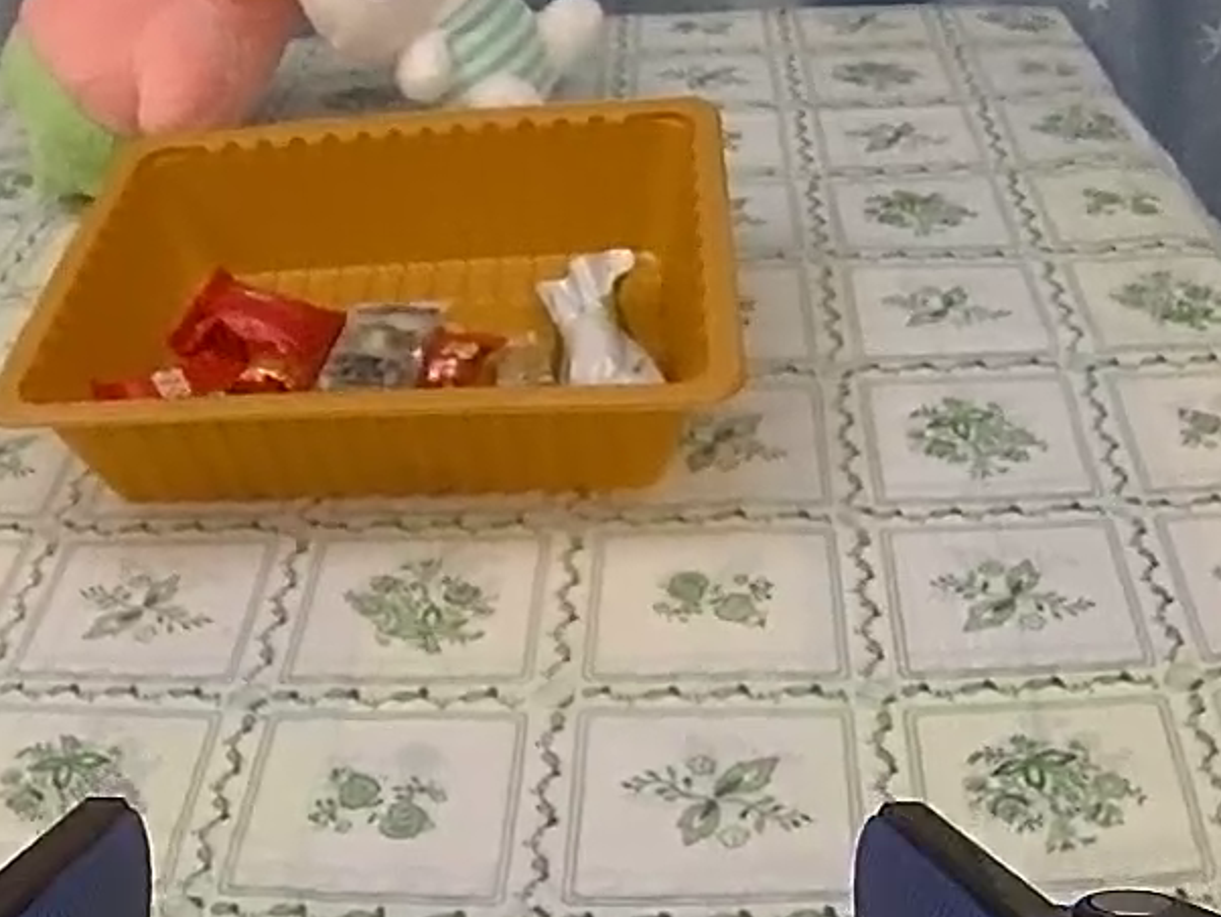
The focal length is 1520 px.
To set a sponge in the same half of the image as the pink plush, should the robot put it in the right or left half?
Left.
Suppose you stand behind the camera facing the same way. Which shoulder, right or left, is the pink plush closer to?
Left.
